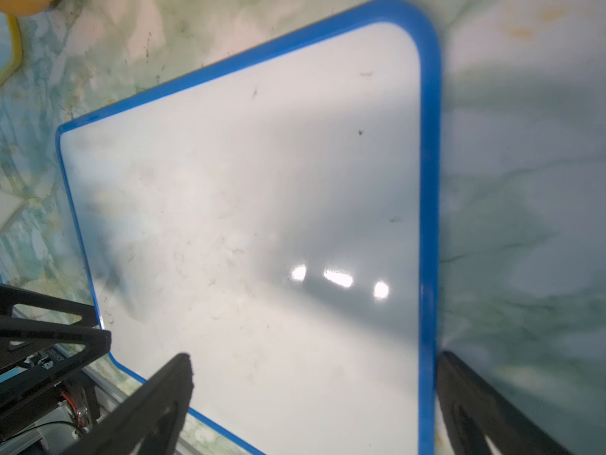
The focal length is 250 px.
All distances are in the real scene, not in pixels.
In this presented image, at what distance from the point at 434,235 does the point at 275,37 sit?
0.09 m

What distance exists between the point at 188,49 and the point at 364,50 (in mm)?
88

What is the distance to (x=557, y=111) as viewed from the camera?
68 millimetres

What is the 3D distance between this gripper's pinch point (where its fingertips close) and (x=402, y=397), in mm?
45

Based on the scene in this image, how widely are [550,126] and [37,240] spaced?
0.42m

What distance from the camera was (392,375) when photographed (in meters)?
0.11

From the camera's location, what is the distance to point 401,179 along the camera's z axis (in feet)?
0.29

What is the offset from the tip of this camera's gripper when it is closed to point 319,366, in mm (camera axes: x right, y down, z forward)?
(7, 13, 28)

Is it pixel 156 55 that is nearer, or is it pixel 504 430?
pixel 504 430

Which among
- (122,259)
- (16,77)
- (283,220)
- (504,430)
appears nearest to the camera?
(504,430)

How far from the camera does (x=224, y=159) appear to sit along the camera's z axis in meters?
0.13

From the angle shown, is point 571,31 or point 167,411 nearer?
point 571,31

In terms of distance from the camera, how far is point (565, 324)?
0.08m

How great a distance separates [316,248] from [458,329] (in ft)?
0.19

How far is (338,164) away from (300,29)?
4.9 centimetres

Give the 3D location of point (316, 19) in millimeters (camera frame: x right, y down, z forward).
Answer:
(5, -71, 92)

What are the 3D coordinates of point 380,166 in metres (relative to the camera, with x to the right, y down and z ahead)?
(0.028, -0.021, 0.092)

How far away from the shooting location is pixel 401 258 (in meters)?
0.10

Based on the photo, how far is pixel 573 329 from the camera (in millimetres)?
76

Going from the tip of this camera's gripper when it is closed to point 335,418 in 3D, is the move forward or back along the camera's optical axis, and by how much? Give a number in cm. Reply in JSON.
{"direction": "forward", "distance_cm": 2.9}

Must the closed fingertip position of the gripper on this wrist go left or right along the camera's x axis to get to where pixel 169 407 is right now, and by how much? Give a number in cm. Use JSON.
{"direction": "left", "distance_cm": 4.7}

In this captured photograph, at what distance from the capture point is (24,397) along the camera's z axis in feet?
0.54

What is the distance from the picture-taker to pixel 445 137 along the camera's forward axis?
0.08m

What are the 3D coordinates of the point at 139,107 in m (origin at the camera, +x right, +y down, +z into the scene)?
(-0.097, -0.066, 0.150)

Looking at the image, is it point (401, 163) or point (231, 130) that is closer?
point (401, 163)

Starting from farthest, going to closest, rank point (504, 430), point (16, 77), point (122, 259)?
point (16, 77) → point (122, 259) → point (504, 430)

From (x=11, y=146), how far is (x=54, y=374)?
23.4 cm
